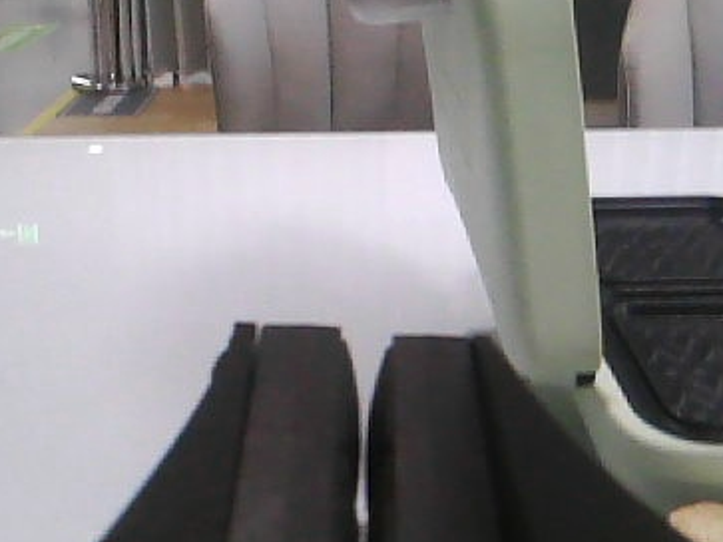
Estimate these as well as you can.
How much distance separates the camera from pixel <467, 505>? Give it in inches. 3.5 inches.
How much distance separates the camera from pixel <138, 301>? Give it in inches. 23.9 inches.
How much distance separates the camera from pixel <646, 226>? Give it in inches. 22.3 inches.
